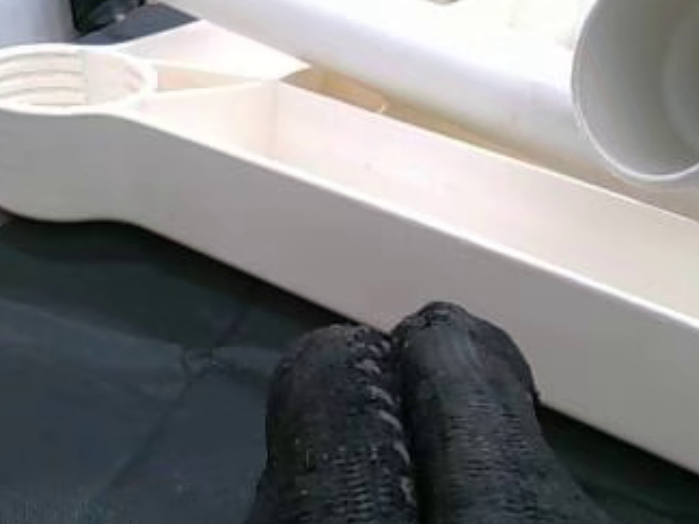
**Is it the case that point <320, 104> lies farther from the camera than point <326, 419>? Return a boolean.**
true

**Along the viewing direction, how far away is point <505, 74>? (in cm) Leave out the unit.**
22.3

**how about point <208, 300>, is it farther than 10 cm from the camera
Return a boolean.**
true

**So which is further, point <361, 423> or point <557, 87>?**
point <557, 87>

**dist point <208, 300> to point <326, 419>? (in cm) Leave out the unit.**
13.8

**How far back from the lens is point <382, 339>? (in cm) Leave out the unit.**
8.6

